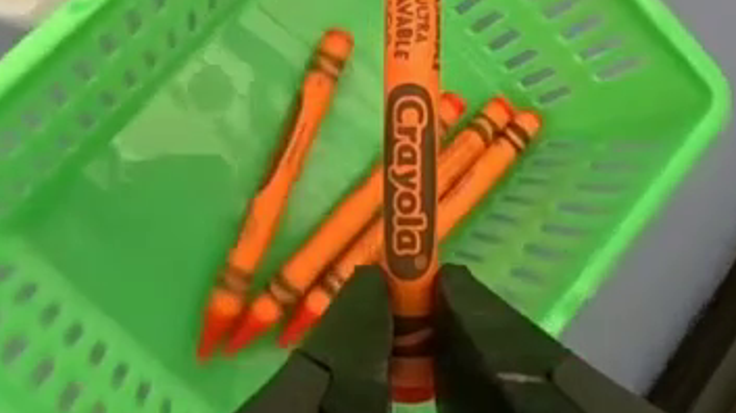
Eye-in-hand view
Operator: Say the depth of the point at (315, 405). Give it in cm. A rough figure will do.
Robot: Approx. 6 cm.
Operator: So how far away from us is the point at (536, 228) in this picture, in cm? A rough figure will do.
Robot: Approx. 17 cm.
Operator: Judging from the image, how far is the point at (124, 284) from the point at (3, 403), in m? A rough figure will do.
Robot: Approx. 0.06 m.
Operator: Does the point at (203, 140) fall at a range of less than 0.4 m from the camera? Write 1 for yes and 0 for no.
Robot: 1
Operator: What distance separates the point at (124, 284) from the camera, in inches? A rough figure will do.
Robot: Approx. 7 in.
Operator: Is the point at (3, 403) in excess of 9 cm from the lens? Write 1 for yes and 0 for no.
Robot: 1
